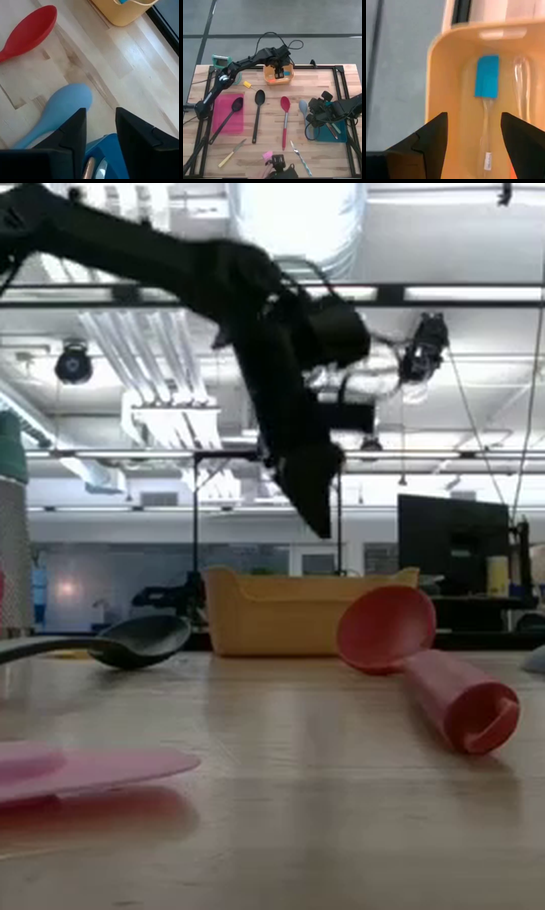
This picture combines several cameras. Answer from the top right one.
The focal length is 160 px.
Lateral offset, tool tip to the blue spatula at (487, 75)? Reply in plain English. Roughly 2.6 cm to the right for the blue spatula at (487, 75).
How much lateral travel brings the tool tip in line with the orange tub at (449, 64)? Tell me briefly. Something like 2.4 cm to the left.
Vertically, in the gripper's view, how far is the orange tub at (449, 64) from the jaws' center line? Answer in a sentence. Nudge it 1.9 cm up.
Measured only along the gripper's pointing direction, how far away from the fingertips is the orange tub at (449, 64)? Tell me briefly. 9.5 cm from the fingertips.
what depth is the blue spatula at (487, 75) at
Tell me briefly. Looks like 22.2 cm.
